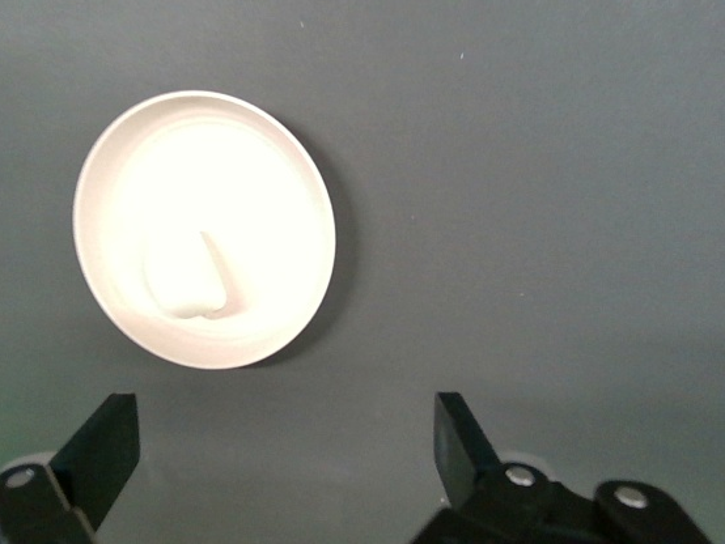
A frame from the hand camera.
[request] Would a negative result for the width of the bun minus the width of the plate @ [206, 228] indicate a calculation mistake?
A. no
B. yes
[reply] A
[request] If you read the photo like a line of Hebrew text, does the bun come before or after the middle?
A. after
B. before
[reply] A
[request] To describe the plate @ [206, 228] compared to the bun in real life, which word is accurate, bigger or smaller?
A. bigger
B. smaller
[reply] A
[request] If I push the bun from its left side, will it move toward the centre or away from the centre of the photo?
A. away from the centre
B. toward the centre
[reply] B
